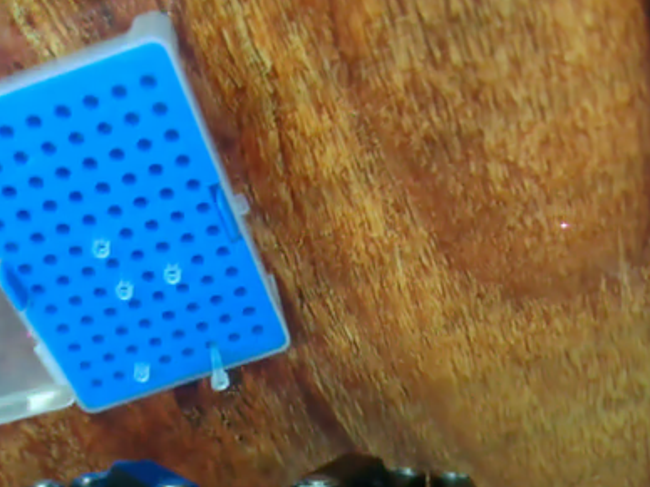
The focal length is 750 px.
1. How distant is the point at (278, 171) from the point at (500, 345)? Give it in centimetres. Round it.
That's roughly 13 cm.
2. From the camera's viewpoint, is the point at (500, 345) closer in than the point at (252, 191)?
no
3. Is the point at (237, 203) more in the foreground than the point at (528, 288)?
yes
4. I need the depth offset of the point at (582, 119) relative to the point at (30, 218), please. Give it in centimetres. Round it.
5 cm behind.
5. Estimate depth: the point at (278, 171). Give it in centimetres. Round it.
Around 27 cm.
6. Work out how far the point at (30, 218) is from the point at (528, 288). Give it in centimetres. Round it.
roughly 20 cm
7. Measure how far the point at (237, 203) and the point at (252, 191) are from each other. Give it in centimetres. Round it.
About 3 cm.
